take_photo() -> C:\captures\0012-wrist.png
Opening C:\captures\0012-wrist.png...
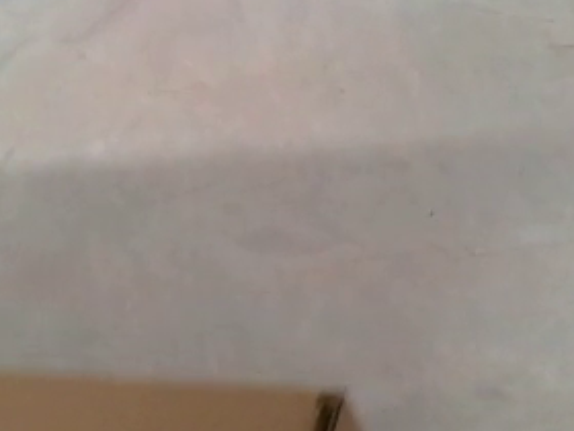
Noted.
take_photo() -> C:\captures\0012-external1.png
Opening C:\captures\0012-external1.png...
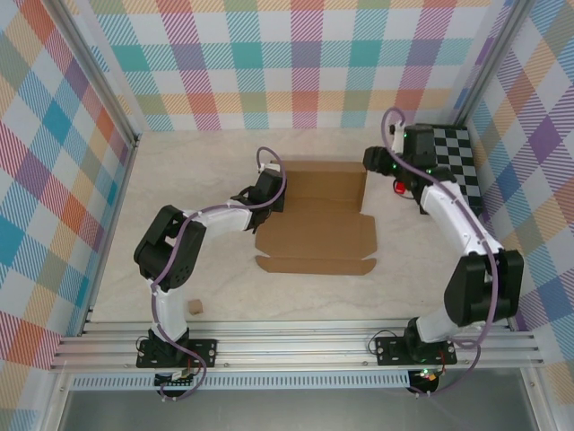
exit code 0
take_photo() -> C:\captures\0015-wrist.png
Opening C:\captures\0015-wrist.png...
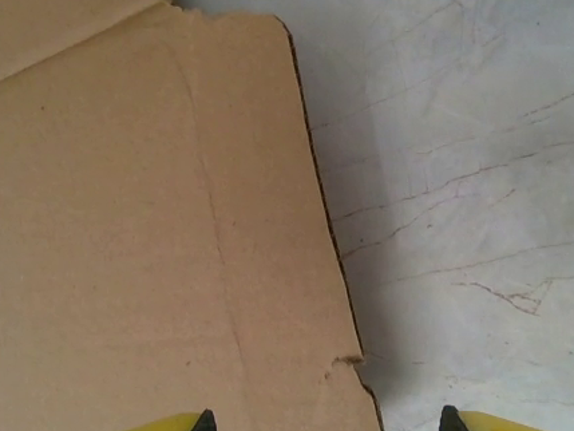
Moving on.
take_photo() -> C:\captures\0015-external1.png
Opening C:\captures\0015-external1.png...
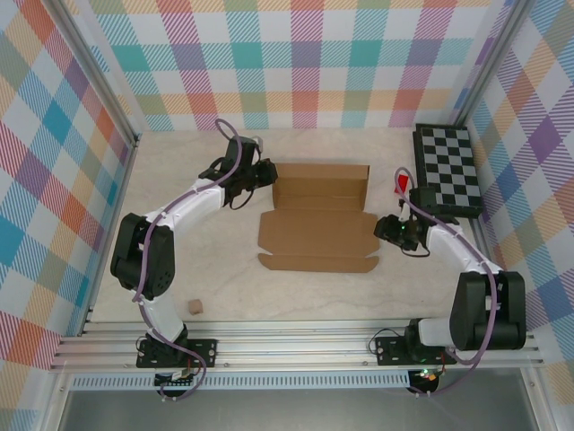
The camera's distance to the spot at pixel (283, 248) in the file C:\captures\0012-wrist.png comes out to 36.7 centimeters.
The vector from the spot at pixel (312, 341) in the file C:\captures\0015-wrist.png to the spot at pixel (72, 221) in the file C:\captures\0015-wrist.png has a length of 10.2 centimeters.
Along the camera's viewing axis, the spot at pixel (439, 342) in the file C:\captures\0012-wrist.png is 32.6 centimeters out.
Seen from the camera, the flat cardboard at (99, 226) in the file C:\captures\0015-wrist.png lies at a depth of 19.1 centimeters.
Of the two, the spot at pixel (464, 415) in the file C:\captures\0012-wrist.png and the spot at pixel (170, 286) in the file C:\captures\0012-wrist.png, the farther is the spot at pixel (170, 286) in the file C:\captures\0012-wrist.png.
